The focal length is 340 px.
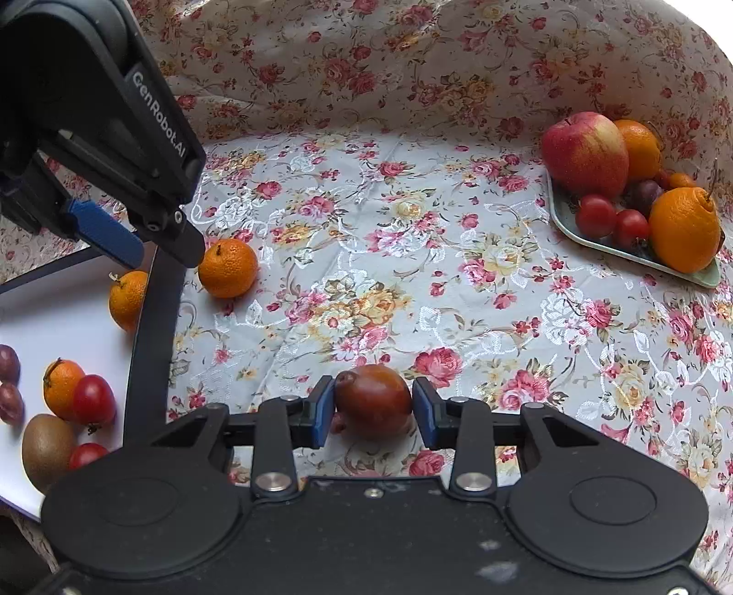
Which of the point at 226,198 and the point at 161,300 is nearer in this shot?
the point at 161,300

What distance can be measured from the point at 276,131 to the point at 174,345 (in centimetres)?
26.6

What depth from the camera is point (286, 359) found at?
0.630 feet

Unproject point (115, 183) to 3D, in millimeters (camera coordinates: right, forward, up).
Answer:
(-80, 78, 36)

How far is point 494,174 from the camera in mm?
269

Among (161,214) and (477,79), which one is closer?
(161,214)

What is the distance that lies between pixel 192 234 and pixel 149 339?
89 millimetres

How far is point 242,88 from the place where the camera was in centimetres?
31.2

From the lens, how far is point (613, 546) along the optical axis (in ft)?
0.108

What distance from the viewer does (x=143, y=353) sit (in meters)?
0.161

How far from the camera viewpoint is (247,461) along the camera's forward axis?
6.04 inches

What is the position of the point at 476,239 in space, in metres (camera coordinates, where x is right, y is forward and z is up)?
(0.071, 0.234, 0.043)

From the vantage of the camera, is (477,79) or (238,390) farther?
(477,79)

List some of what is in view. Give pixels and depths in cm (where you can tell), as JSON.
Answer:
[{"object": "pale green plate", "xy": [568, 220], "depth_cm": 23.3}, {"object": "kiwi", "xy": [46, 451]}, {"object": "apple", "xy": [587, 151], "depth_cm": 20.0}, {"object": "dark-rimmed box", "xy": [151, 330], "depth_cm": 17.4}, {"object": "dark reddish-brown fruit", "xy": [374, 401], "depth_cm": 12.7}, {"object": "mandarin", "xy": [128, 298], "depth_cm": 18.2}]

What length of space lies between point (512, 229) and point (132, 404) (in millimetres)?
272

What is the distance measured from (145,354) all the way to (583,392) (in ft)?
0.836

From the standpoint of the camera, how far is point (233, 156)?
31.8cm

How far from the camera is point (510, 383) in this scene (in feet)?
0.576
